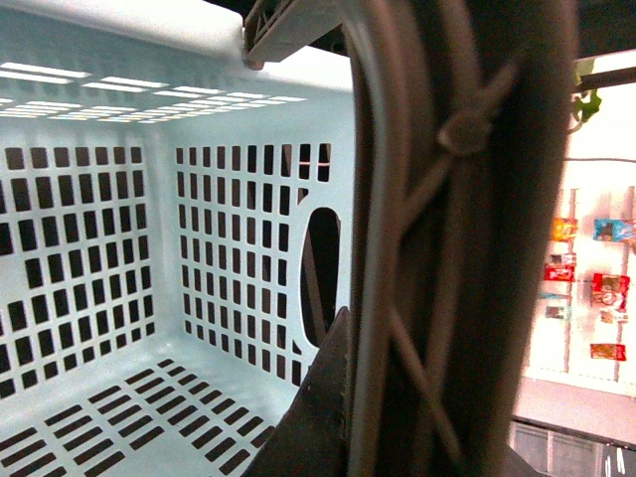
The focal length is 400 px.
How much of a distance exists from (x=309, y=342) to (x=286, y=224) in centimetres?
8.9

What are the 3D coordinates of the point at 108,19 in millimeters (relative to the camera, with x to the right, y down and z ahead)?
(-48, -52, 91)

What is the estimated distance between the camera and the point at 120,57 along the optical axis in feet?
0.37

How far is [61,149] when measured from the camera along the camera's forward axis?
0.871ft

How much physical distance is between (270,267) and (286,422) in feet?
0.73

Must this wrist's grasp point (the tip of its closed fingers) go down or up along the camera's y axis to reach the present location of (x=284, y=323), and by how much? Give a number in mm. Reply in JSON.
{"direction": "down", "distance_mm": 41}

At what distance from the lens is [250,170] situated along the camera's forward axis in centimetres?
28.0

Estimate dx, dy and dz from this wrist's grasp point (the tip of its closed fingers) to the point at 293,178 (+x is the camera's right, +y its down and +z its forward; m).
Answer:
(-0.026, -0.061, 0.157)

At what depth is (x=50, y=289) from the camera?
0.28 metres

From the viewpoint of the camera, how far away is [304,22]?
8.9 centimetres

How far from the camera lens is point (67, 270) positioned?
291mm

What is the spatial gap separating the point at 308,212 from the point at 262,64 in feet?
0.46

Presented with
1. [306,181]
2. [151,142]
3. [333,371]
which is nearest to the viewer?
[333,371]

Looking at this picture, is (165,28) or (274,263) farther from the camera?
(274,263)

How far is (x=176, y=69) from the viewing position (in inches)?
4.85

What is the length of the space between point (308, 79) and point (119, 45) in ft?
0.24

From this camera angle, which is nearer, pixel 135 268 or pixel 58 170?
pixel 58 170

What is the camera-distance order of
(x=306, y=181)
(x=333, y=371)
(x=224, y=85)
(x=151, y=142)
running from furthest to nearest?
1. (x=151, y=142)
2. (x=306, y=181)
3. (x=224, y=85)
4. (x=333, y=371)

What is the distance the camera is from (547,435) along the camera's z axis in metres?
0.08

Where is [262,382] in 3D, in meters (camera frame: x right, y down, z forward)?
(-0.044, 0.112, 0.322)

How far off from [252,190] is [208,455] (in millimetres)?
186

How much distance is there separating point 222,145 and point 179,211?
0.265 feet

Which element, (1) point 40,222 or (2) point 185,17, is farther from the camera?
(1) point 40,222

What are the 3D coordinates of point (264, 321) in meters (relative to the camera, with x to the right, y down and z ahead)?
(-0.041, 0.060, 0.310)

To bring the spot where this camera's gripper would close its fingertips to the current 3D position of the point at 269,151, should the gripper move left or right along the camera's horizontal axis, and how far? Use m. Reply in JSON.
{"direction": "left", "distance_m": 0.042}

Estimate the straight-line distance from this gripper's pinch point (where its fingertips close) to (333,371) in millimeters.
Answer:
23

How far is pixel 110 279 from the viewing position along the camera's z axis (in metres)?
0.32
